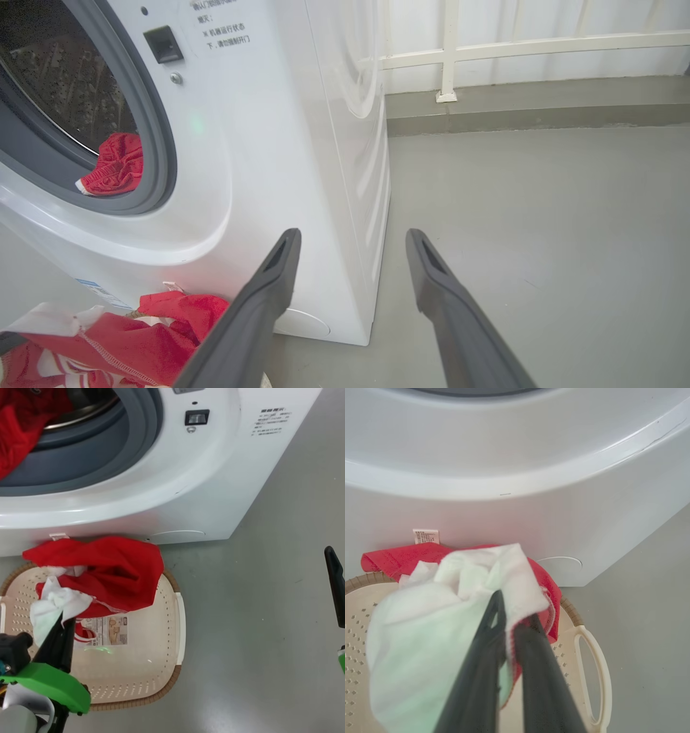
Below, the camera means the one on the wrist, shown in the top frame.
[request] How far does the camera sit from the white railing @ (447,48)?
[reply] It's roughly 91.8 cm from the lens.
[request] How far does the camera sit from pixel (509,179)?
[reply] It's roughly 72.7 cm from the lens.
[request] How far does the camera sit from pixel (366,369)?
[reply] It's roughly 43.7 cm from the lens.
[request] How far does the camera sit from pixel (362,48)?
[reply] It's roughly 34.8 cm from the lens.
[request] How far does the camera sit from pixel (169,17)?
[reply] It's roughly 16.6 cm from the lens.
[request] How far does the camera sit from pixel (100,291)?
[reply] It's roughly 53.6 cm from the lens.
